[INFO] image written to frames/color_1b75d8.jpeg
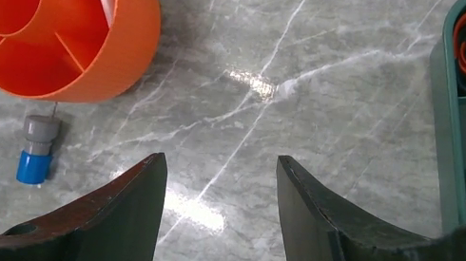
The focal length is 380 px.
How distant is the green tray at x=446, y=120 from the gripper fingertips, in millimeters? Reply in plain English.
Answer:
roughly 163 millimetres
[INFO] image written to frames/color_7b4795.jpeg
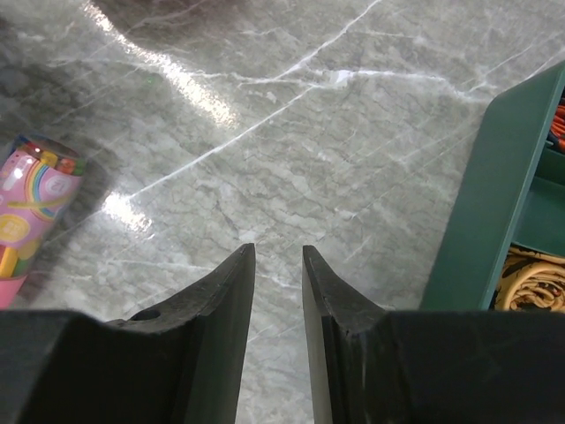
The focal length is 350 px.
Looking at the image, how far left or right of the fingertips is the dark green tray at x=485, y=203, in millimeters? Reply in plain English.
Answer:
133 millimetres to the right to line up with the dark green tray at x=485, y=203.
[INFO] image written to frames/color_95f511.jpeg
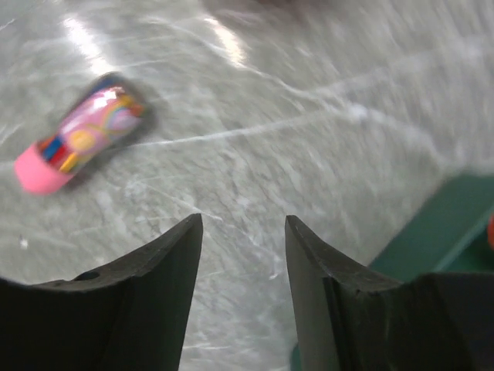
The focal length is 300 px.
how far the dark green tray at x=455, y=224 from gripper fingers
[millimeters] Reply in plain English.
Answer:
Around 198 millimetres, I'd say.
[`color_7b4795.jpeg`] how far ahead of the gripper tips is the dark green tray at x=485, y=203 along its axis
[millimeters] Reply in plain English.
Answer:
That'd be 67 millimetres.
